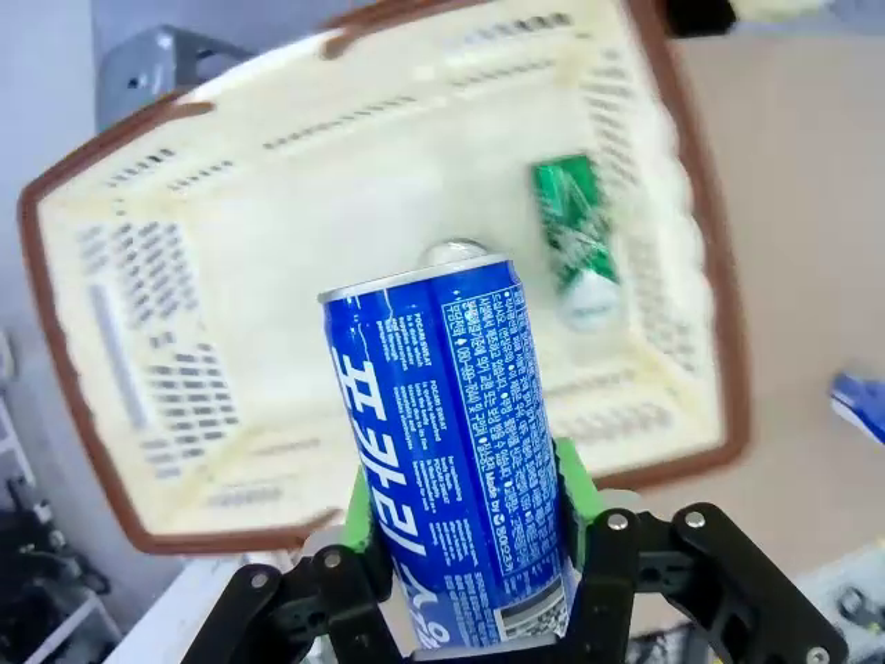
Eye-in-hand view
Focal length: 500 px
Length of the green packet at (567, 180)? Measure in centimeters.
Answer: 12.6 centimeters
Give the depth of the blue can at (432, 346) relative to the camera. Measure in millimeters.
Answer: 107 millimeters
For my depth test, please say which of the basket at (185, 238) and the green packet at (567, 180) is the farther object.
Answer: The basket
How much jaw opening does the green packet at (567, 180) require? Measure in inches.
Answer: 1.9 inches
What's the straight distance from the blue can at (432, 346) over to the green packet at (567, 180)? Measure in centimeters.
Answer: 27.8 centimeters
